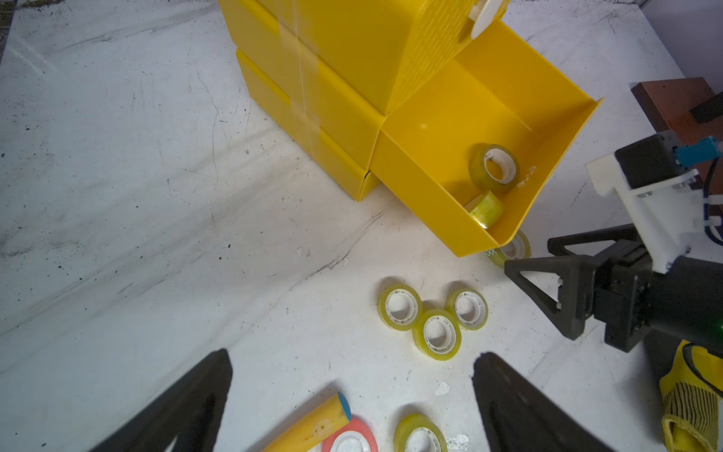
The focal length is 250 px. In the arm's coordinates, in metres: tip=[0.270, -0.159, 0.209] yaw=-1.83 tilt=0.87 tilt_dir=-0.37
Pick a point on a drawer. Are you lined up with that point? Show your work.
Drawer: pixel (427, 196)
Going straight down, the gripper lands at: (333, 345)
Gap right in the picture ≈ 0.067 m
Gap up in the picture ≈ 0.107 m
Picture right, in the arm's axes = (cos(yaw), sin(yaw)) = (cos(-1.83), sin(-1.83)) = (-0.256, -0.967)
Picture up, in the arm's axes = (-sin(yaw), cos(yaw)) = (0.967, -0.256)
Move = gap right × picture right + gap up × picture up = 0.067 × (-0.256, -0.967) + 0.107 × (0.967, -0.256) = (0.086, -0.092) m
New position = tip + move = (0.270, -0.159) + (0.086, -0.092) = (0.356, -0.251) m
Length of the move = √(0.086² + (-0.092)²) = 0.126 m
Lined up (within 0.02 m)? 0.126 ≥ 0.02, so no
